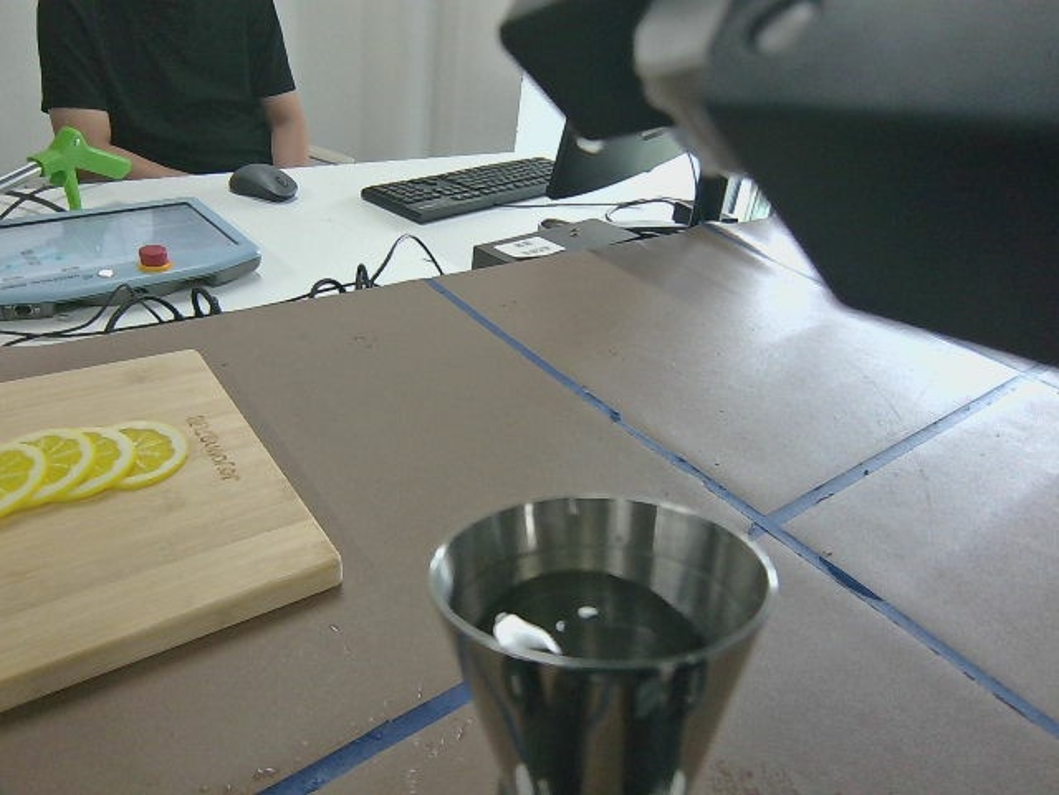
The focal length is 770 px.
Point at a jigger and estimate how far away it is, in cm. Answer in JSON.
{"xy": [649, 597], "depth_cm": 14.1}
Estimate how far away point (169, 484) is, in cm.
40.7
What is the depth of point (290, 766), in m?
0.30
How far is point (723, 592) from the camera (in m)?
0.13
